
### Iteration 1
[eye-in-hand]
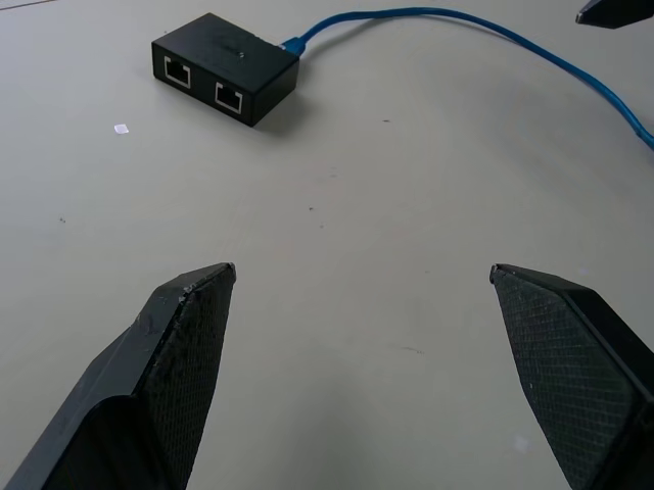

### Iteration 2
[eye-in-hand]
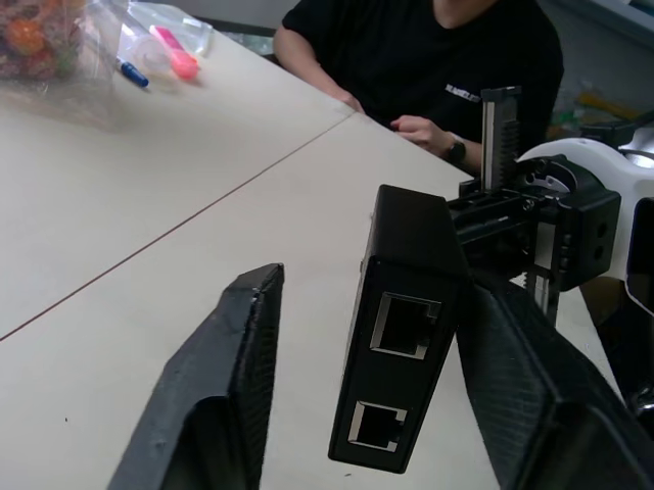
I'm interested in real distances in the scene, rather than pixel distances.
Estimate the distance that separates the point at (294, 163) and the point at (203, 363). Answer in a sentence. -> The 3D distance between the point at (294, 163) and the point at (203, 363) comes to 0.409 m.
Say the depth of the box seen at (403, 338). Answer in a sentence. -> The box seen at (403, 338) sits 0.089 m from the camera.
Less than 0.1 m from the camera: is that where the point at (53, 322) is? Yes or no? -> no
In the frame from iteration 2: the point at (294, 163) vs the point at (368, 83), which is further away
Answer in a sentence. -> Between the point at (368, 83) and the point at (294, 163), the one that lies farther from the camera is the point at (368, 83).
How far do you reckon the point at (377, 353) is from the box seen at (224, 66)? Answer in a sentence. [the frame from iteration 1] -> As the crow flies, the point at (377, 353) to the box seen at (224, 66) is 0.151 m.
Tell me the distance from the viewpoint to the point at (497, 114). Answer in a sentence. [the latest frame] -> From the lens, the point at (497, 114) is about 0.160 m away.
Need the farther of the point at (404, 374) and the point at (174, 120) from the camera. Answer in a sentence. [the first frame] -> As for the point at (404, 374) and the point at (174, 120), the farther away is the point at (174, 120).
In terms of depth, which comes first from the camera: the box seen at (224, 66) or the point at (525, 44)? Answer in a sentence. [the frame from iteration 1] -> Checking the box seen at (224, 66) against the point at (525, 44), the one with less depth is the box seen at (224, 66).
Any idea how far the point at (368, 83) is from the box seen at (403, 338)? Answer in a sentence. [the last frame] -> The estimated distance from the box seen at (403, 338) to the point at (368, 83) is 0.873 m.
